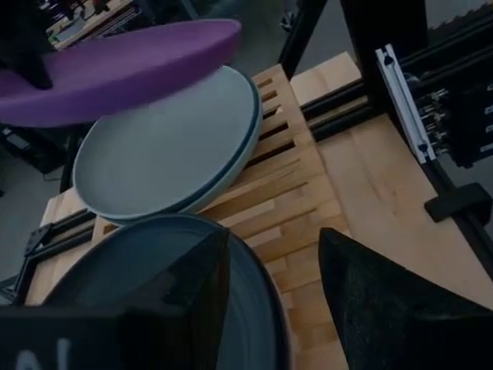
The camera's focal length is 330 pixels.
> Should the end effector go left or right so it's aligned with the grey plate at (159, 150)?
left
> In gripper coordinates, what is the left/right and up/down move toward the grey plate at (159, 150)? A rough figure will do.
10 centimetres left, 2 centimetres down
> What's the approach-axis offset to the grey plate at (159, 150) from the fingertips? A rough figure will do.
roughly 22 centimetres
